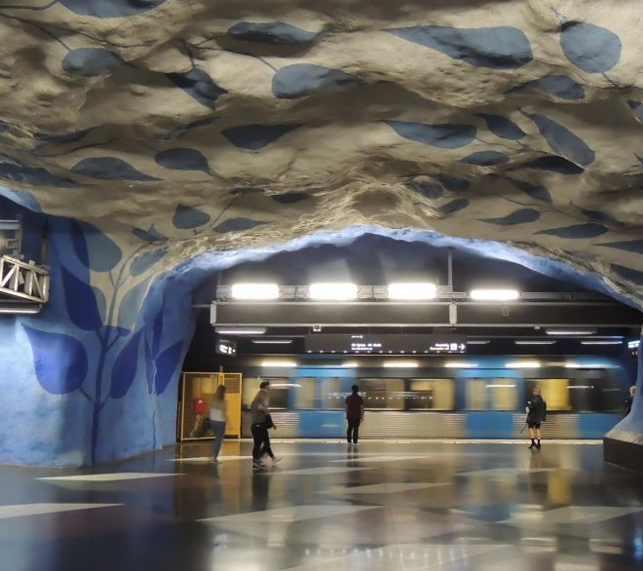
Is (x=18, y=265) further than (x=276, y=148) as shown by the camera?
Yes

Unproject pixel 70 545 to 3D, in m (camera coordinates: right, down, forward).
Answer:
(-2.04, 2.11, 5.65)

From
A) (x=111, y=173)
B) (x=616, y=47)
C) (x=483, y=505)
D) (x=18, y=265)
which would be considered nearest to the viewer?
(x=616, y=47)

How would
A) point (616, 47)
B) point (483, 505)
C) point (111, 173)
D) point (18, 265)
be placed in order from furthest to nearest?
1. point (18, 265)
2. point (111, 173)
3. point (483, 505)
4. point (616, 47)

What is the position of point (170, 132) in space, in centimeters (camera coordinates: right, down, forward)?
(-169, -173, 782)

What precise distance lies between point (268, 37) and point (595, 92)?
2.96 metres

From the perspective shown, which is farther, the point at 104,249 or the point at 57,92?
the point at 104,249

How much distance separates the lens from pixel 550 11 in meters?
5.06

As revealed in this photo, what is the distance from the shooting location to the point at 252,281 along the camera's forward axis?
17.1 metres

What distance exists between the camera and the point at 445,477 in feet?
34.3

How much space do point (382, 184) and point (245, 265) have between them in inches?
290

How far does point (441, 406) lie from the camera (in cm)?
1924

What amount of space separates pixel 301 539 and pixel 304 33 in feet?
14.3

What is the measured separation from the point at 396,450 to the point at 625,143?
1052cm

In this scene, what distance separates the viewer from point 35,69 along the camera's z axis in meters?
6.34

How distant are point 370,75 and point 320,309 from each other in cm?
941

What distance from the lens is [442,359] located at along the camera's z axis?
19191 millimetres

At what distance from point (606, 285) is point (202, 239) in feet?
26.7

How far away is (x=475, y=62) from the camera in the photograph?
6.16m

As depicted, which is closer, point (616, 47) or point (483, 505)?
point (616, 47)

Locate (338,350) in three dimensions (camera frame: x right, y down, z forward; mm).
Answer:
(425, 1594, 16809)

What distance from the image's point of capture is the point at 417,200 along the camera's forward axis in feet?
36.3

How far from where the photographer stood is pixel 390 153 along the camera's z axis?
29.1ft
